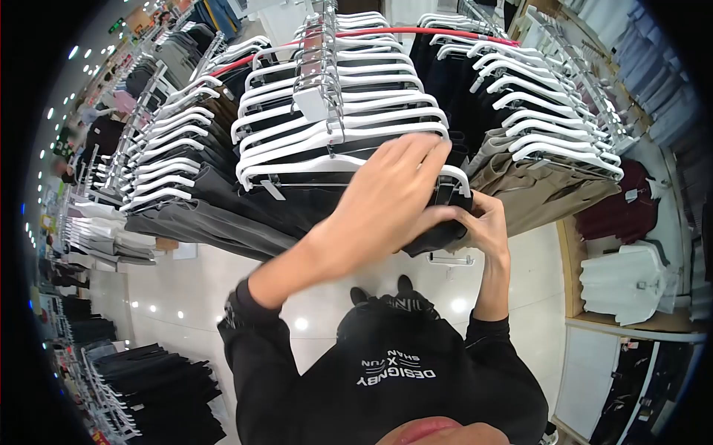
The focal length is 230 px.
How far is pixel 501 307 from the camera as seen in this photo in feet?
1.258

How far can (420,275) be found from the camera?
1.597 m

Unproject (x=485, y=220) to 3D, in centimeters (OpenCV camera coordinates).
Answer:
(16.9, -1.5, 31.6)

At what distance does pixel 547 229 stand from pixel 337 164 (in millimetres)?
1860

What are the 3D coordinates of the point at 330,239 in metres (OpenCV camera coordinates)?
(-0.040, 0.009, 0.204)

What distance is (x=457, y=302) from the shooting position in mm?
1653

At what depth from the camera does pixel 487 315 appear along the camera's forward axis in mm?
395

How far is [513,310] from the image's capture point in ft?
5.492

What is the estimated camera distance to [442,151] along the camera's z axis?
21.3 cm

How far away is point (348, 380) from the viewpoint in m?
0.257

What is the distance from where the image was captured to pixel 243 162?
314 mm

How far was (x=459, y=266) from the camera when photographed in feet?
5.209

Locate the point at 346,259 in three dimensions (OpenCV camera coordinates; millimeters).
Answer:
(-24, 26, 200)
